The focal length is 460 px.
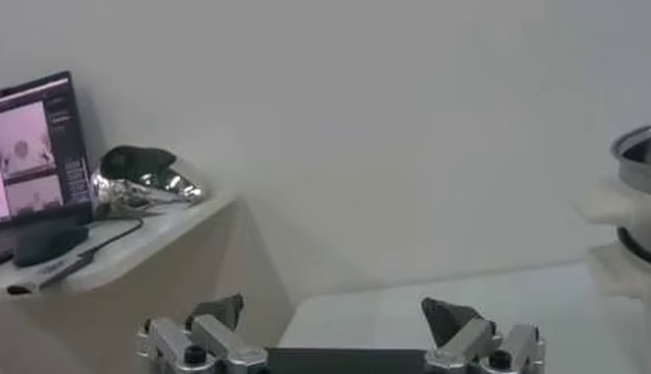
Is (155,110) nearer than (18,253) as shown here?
No

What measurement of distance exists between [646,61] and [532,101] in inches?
5.80

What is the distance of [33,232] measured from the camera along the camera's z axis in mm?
585

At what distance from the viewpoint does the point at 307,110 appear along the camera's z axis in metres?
0.73

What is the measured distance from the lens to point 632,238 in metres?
0.36

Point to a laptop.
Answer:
(6, 156)

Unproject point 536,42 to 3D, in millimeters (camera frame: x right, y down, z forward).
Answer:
(290, -198, 640)

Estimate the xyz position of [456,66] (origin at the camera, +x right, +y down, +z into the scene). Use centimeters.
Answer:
(18.8, -17.2, 66.9)

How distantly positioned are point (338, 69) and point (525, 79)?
268mm

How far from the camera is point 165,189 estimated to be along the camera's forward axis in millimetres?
716

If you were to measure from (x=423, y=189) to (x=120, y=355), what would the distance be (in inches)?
27.12

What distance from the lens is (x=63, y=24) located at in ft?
2.59

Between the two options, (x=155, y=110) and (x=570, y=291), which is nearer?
(x=570, y=291)

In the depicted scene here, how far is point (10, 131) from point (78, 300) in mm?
347

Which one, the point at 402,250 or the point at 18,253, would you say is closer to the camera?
the point at 18,253

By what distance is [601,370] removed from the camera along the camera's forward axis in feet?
1.49

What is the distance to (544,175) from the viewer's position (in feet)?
2.21

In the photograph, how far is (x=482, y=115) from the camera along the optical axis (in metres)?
0.68
